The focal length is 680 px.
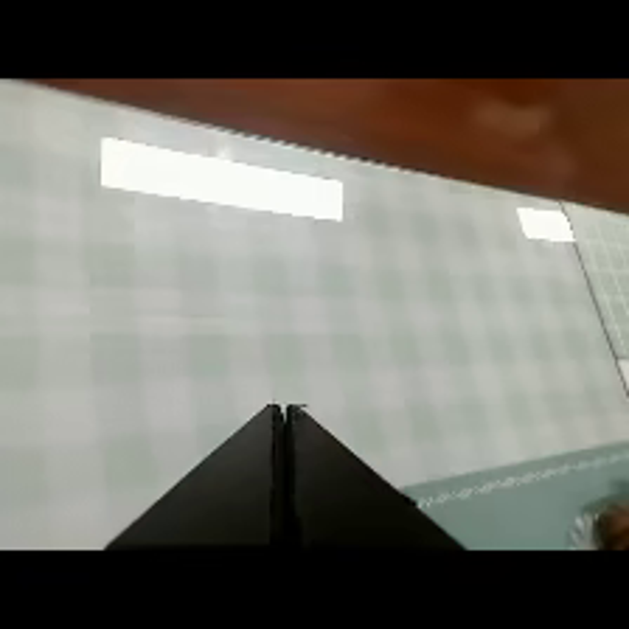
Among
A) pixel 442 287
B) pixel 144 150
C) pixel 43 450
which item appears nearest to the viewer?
pixel 43 450

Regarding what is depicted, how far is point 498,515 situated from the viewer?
2.229 feet

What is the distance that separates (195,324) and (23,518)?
199mm

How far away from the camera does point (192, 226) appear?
593 millimetres

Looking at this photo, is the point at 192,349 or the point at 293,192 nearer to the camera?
the point at 192,349

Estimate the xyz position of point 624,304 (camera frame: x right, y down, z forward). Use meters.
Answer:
(0.476, -0.030, 0.969)

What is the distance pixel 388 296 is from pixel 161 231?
0.830ft

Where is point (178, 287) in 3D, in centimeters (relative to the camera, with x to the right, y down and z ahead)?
(-9.6, -3.1, 56.3)

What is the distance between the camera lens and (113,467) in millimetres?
483

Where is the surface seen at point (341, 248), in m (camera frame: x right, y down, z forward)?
(0.049, -0.079, 0.689)

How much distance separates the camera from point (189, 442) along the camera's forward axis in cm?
52.2

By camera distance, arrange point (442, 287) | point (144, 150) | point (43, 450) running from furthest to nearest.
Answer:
1. point (442, 287)
2. point (144, 150)
3. point (43, 450)

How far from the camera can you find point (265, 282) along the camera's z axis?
24.31 inches

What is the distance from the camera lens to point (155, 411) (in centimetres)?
51.6

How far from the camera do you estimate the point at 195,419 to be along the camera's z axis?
53.1 centimetres

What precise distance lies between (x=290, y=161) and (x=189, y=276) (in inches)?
7.57

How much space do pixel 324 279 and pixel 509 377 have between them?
0.26 m

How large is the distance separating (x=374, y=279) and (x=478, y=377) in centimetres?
16.3

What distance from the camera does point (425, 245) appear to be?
2.515ft

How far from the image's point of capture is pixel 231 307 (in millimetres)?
587

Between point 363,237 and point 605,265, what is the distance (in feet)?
1.52

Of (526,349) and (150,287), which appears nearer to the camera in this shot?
(150,287)

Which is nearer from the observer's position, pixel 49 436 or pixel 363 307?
pixel 49 436
